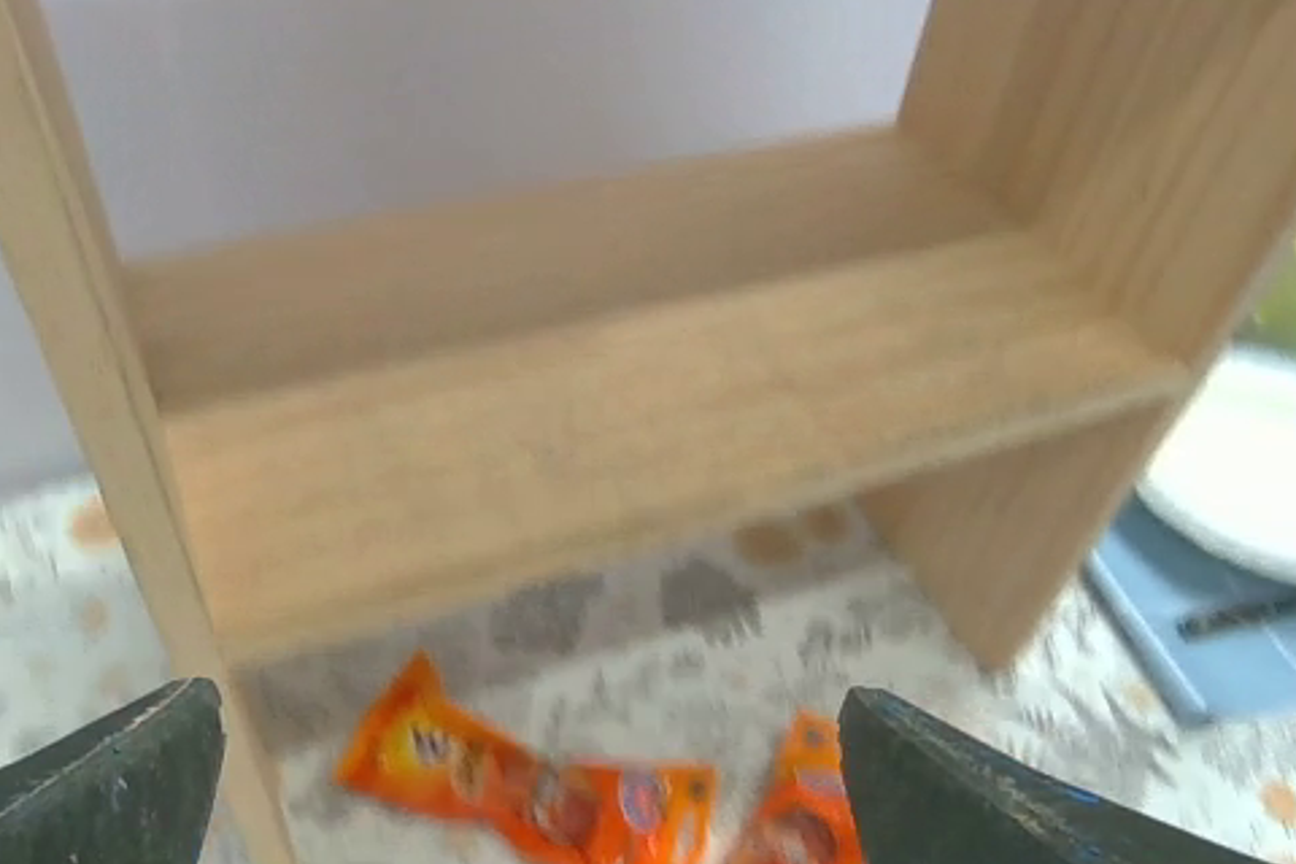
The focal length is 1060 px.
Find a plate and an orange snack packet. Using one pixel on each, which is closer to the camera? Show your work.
Plate: pixel (1289, 468), depth ≈ 66.0 cm
Orange snack packet: pixel (622, 827), depth ≈ 47.5 cm
Depths: 47.5 < 66.0
Closer to the camera: orange snack packet
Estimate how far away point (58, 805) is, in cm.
10.1
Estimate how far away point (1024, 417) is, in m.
0.38
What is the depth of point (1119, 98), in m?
0.40
